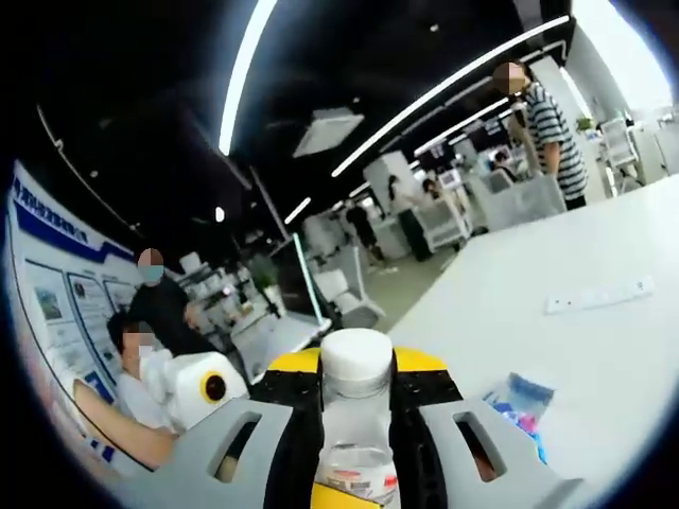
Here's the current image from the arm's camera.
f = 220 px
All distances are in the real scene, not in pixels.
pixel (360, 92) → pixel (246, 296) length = 413 centimeters
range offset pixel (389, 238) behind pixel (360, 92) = 172 centimeters
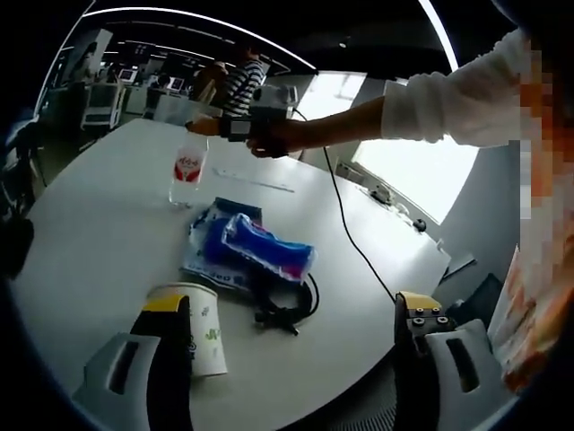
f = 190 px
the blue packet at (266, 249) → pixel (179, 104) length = 110 centimeters
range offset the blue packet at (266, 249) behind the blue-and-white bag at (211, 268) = 5 centimeters
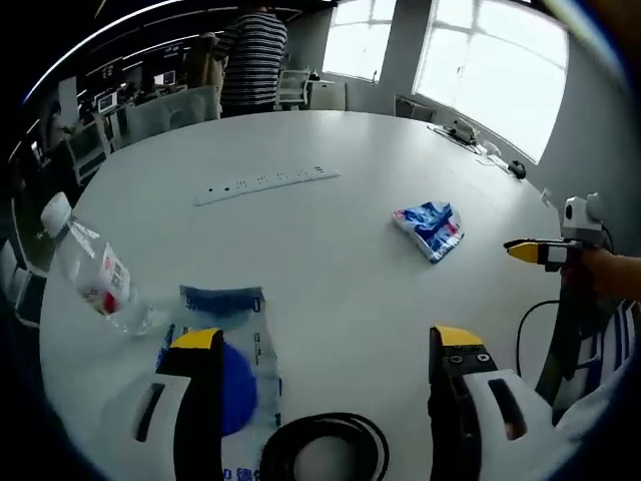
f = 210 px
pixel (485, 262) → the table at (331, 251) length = 29 centimeters
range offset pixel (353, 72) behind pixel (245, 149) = 229 centimeters
